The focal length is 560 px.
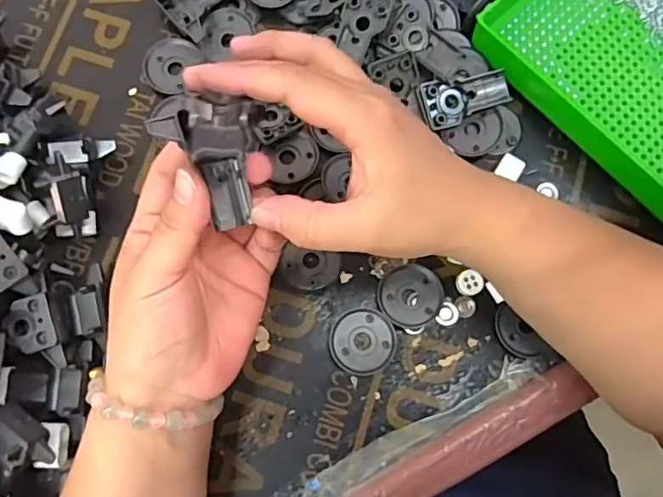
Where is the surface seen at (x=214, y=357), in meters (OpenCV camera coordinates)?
(-0.060, 0.056, 0.291)

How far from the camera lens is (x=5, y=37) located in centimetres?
41.3

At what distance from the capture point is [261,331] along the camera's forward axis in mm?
378

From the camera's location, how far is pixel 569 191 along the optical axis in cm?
40.1

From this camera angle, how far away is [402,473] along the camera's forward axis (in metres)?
0.354

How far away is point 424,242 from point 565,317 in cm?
9.9

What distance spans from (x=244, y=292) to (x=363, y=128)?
0.374ft

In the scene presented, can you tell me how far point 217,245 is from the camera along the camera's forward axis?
1.018 ft

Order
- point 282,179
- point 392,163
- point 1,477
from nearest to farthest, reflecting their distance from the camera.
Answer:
1. point 392,163
2. point 1,477
3. point 282,179

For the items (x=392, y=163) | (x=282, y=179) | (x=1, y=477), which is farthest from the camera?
(x=282, y=179)

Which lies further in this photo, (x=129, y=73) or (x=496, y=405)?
(x=129, y=73)

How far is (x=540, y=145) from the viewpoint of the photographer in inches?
16.07

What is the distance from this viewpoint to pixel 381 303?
0.379m

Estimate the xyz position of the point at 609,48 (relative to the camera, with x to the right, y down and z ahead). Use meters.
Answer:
(0.202, -0.146, 0.410)

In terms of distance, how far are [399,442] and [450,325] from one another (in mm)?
83

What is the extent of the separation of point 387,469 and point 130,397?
0.556 feet

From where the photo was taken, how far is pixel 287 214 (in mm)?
264

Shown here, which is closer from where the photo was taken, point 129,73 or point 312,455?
point 312,455

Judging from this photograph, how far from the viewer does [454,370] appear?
1.229ft

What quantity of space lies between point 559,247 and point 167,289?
197 mm

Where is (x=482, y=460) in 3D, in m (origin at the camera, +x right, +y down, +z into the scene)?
(0.095, 0.134, 0.356)

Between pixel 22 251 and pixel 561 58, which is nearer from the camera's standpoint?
pixel 22 251

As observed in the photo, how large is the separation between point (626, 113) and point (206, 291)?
0.316 m
